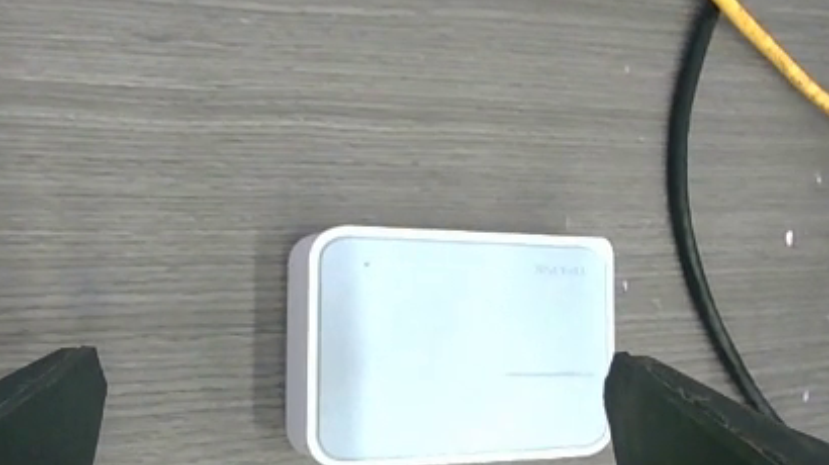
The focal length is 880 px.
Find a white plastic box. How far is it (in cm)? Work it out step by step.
Location: (457, 346)
Endpoints: (449, 231), (449, 463)
Size in pixels = 463 - 231 = 232 px
Actual size ≈ 6.9 cm
Depth = focal length · actual size / size in pixels = 880 · 6.9 / 232 = 26.2 cm
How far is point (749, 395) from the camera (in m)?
0.32
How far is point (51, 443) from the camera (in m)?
0.13
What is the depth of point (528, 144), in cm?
29.9
